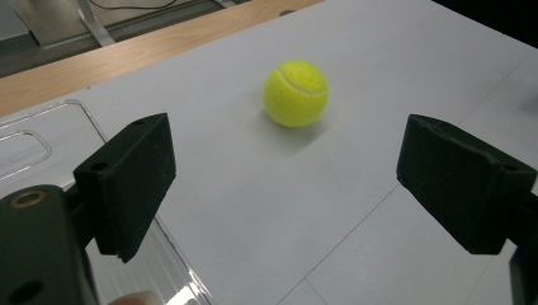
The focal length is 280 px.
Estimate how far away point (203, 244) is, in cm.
21.4
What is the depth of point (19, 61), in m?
1.316
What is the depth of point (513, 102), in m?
0.366
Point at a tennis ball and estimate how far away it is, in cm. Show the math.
Position in the image: (293, 85)
Edge pixels: (295, 61), (295, 126)
Size in pixels = 126 − 61 = 65 px
True size ≈ 6.1 cm
Depth = focal length × true size ÷ size in pixels = 280 × 6.1 ÷ 65 = 26.3 cm
